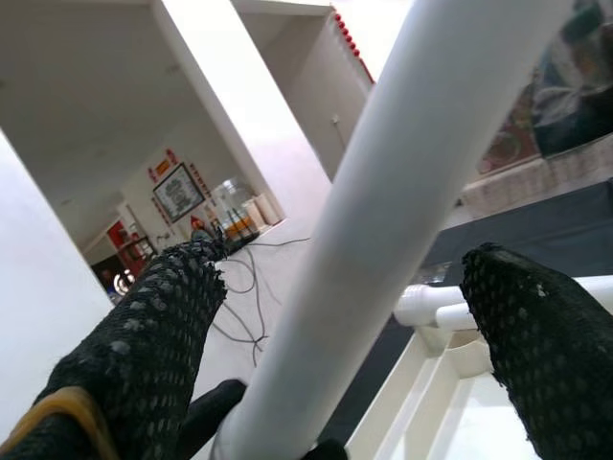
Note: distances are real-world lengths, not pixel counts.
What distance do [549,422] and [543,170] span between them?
1054 millimetres

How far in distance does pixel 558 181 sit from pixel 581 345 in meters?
1.061

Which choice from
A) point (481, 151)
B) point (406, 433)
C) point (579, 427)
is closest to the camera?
point (579, 427)

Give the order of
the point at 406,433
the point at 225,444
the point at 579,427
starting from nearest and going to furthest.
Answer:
the point at 579,427, the point at 225,444, the point at 406,433

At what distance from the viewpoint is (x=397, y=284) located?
0.314 feet

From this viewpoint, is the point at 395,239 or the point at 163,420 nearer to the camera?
the point at 163,420

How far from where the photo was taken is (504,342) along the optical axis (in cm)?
8.1

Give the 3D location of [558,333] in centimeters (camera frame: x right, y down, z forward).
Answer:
(4.2, 1.8, 6.5)

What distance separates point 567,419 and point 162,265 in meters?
0.078

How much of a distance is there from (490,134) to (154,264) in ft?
0.258

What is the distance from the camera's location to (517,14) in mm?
75

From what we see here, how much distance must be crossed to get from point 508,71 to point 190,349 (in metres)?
0.085

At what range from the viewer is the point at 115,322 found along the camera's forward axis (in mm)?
63

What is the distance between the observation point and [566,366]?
6.3 centimetres

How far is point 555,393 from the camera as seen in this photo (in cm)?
6.6

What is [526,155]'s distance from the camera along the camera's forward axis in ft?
3.250

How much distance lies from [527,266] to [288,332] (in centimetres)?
6.1

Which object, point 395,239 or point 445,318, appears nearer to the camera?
point 395,239

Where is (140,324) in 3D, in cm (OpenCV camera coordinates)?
(-2.8, 1.6, 6.4)

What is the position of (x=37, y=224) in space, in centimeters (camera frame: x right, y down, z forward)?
(-60.1, -0.7, 85.5)

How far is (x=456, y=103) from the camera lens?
0.259ft

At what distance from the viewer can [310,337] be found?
0.103 meters

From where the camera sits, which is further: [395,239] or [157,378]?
[395,239]
